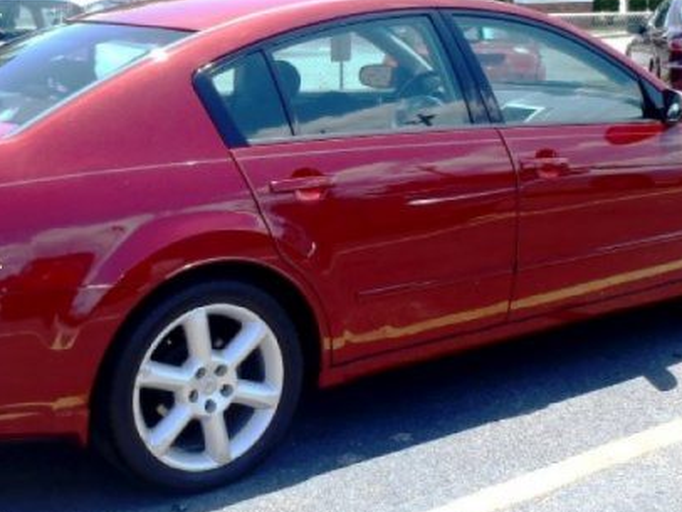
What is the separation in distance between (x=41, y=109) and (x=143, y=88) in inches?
13.1

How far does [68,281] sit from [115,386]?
0.37 meters

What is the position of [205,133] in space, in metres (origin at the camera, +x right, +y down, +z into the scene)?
(-0.43, -0.39, 3.63)

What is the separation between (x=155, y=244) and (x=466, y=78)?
1.48 meters

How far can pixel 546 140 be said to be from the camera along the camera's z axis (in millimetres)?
4359

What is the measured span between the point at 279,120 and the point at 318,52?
391mm

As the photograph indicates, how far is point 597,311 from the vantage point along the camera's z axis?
467 cm

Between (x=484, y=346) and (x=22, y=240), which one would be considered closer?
(x=22, y=240)

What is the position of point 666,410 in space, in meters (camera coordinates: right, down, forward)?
(1.22, 0.58, 4.41)

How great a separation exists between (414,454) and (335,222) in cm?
88

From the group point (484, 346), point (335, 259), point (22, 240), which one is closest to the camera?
point (22, 240)

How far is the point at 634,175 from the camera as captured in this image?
4.59 m

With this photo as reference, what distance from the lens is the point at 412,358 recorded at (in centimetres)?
417

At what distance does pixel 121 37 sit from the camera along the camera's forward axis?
4099 millimetres

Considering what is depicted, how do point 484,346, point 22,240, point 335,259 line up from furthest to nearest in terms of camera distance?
point 484,346 > point 335,259 > point 22,240

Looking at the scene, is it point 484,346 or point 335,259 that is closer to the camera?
point 335,259

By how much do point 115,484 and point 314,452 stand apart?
27.7 inches

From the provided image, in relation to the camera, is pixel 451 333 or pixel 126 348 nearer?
pixel 126 348

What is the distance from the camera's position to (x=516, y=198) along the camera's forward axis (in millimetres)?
4227

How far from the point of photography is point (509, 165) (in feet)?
13.8

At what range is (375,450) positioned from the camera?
4.09 meters

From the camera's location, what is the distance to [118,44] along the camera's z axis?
4.03 m

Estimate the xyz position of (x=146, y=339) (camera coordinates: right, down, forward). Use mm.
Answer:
(-582, 251, 3470)
